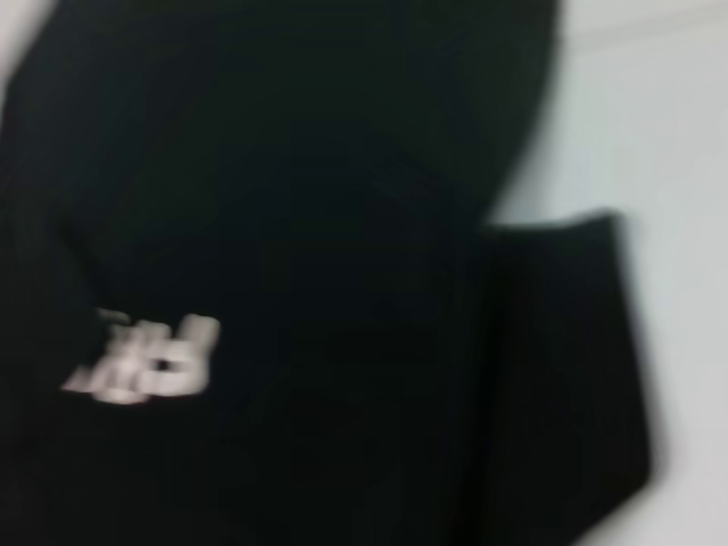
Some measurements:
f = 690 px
Between the sleeve at (563, 364) and the shirt at (320, 286), the object deeper in the scene is the shirt.
In this photo, of the spot at (66, 255) and the spot at (453, 354), the more distant one is the spot at (66, 255).
The camera sees the spot at (537, 398) at a depth of 0.291 m.
The distance from the camera to the spot at (397, 400) is 0.322 m.
From the lens, the spot at (636, 263) is about 0.298 m away.
The scene depth at the spot at (258, 213) is 0.429 m.
